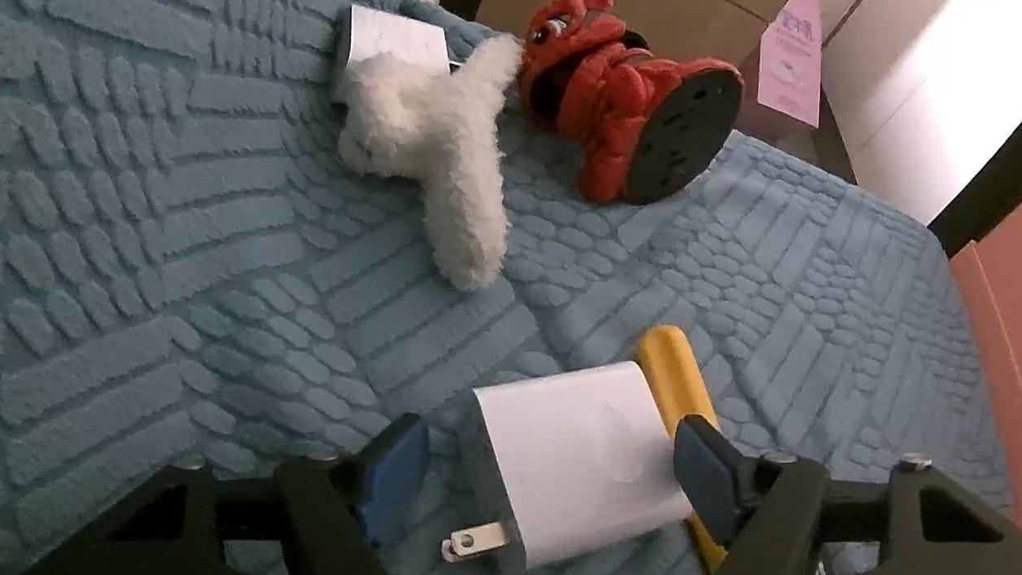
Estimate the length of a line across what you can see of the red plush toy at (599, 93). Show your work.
Real span ≈ 9.5 cm
Edges: (524, 45), (709, 164)
Span in the image = √((709 - 524)² + (164 - 45)²) = 220 px
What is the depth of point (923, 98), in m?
0.92
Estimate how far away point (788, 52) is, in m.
1.06
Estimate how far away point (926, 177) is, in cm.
87.9
